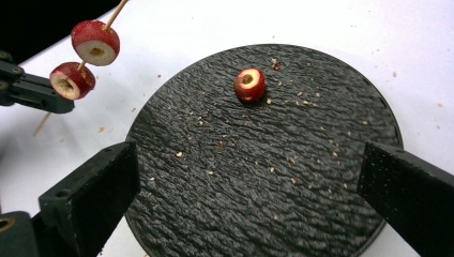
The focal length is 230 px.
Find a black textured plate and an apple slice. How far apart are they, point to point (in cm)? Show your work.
Black textured plate: at (251, 166), depth ≈ 17.7 cm
Apple slice: at (95, 41), depth ≈ 16.3 cm
Offset in the image plane ≈ 14.3 cm
Depth offset = 17.7 − 16.3 = 1.4 cm
Total distance = √(offset in the image plane² + depth offset²) = √(14.3² + 1.4²) = 14.4 cm
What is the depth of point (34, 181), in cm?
23.7
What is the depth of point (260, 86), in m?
0.200
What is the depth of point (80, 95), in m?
0.192
